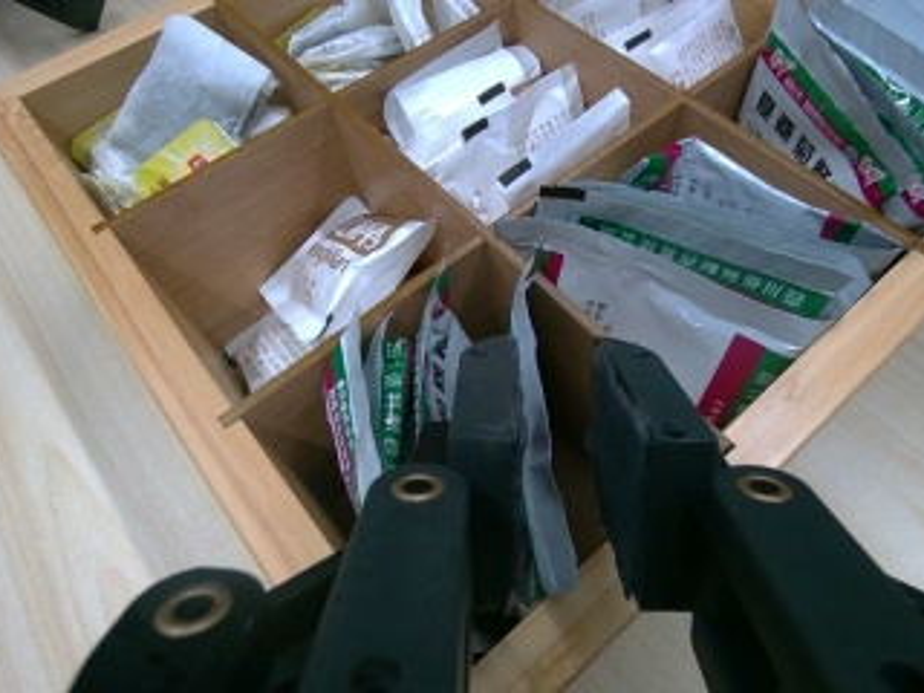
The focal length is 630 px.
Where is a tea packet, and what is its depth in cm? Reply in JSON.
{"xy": [691, 171], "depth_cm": 16.3}
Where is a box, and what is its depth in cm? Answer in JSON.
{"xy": [174, 261], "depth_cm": 17.7}
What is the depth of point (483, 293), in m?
0.159
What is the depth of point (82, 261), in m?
0.152
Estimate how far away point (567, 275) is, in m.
0.154
